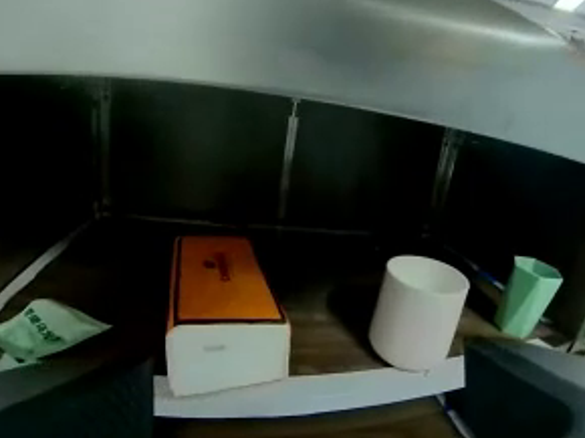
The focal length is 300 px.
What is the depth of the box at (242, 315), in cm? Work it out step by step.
True span ≈ 8.3 cm
Opposite edges: (170, 315), (285, 315)
Apparent span = 285 - 170 = 115 px
Distance from the camera = focal length · true span / apparent span = 300 · 8.3 / 115 = 21.7 cm
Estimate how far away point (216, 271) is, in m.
0.26
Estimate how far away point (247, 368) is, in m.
0.21
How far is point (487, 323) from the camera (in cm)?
36.1
